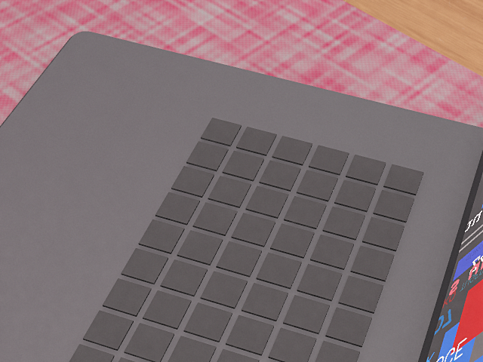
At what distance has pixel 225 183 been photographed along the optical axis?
1.685 feet

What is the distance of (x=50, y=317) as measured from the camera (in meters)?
0.46

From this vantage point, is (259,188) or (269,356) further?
(259,188)

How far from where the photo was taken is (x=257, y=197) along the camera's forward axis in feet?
1.66

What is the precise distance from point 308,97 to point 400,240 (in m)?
0.11

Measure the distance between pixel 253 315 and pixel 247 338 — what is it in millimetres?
13

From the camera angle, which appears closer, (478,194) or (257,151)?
(478,194)

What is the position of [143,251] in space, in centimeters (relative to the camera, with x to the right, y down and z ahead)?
(-4.4, 3.2, 48.2)

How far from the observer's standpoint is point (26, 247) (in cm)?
48.4

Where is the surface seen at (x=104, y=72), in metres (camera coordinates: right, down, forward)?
(-0.074, -0.058, 0.573)

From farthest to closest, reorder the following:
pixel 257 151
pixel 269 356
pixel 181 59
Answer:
1. pixel 181 59
2. pixel 257 151
3. pixel 269 356

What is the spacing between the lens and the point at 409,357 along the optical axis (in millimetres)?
444

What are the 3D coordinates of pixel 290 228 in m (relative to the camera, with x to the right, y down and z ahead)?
(0.023, 0.022, 0.493)

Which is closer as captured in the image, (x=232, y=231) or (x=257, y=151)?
(x=232, y=231)

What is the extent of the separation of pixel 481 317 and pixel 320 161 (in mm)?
146

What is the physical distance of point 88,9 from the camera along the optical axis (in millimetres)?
633

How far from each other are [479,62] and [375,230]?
1.41 metres

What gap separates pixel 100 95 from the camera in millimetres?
560

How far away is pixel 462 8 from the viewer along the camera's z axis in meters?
1.95

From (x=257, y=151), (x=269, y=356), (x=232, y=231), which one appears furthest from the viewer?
(x=257, y=151)

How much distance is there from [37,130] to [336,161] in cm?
15.2

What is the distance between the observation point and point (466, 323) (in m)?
0.41
